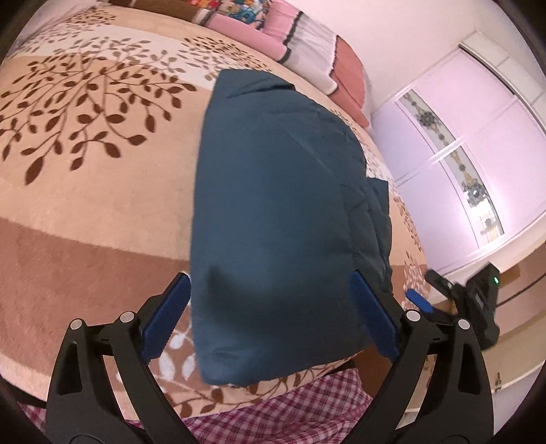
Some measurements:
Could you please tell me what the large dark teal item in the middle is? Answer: A folded garment
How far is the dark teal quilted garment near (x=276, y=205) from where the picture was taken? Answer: approx. 0.144 metres
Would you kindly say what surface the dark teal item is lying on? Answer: A leopard-print bed
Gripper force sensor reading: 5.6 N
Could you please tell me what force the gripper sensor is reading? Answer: The gripper force sensor reads 5.6 N.
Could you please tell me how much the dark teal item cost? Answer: I can't tell its price from the photo.
